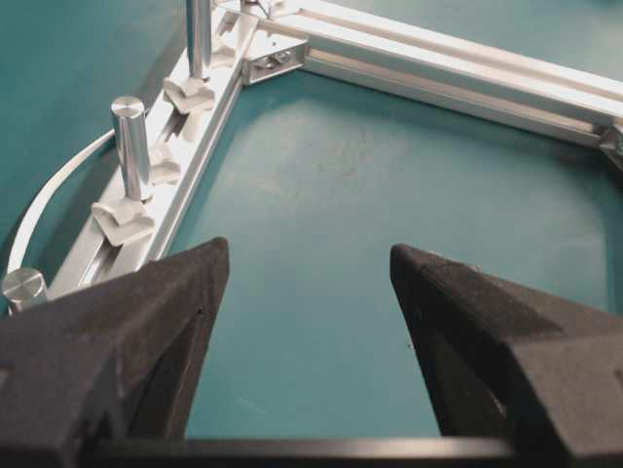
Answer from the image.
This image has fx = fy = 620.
Of the spot at 206,249 and the spot at 430,70, the more remote from the camera is the spot at 430,70.
In the real scene, the spot at 379,89 and the spot at 547,416 are separated by 302 mm, point to point.
The depth of the spot at 301,47 is 353 mm.
